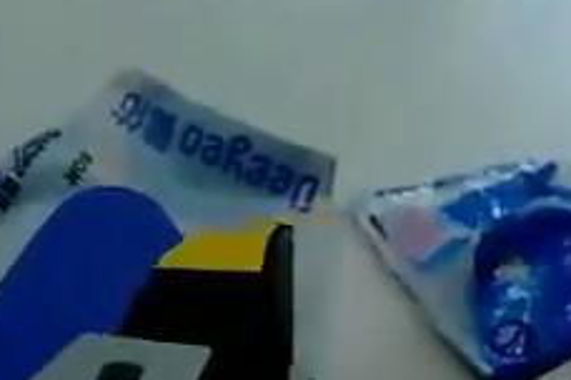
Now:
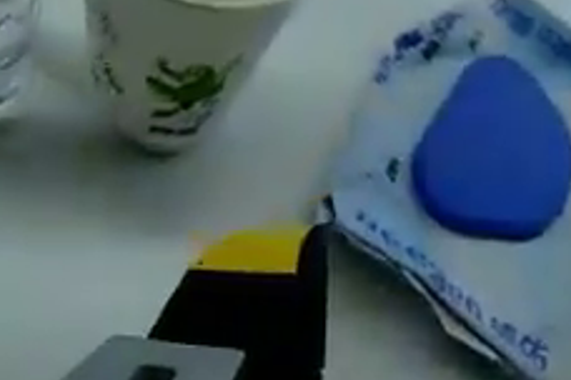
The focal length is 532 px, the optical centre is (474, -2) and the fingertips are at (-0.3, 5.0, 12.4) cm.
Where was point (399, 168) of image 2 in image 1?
out of view
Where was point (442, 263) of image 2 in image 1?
out of view
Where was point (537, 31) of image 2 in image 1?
[180, 135]
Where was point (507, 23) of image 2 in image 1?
[138, 133]
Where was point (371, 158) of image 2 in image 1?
out of view
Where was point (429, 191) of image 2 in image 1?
out of view
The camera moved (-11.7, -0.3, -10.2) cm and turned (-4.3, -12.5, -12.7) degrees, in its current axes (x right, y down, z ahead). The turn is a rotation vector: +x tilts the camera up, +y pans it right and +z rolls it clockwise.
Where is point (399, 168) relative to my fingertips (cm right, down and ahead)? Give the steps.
In image 1: out of view, so can't triangulate
Depth: about 19.4 cm
Right of the camera: about -2.9 cm
Down from the camera: about 6.5 cm
Offset = (right, down, depth) - fingertips = (-2.9, 6.5, 19.4) - (-0.3, 5.0, 12.4) = (-2.6, 1.5, 7.0) cm
Between the fingers? no
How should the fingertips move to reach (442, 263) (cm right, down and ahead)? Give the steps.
In image 1: out of view, so can't triangulate
Depth: about 17.0 cm
Right of the camera: about -1.1 cm
Down from the camera: about 9.3 cm
Offset = (right, down, depth) - fingertips = (-1.1, 9.3, 17.0) - (-0.3, 5.0, 12.4) = (-0.8, 4.3, 4.6) cm
Between the fingers? no
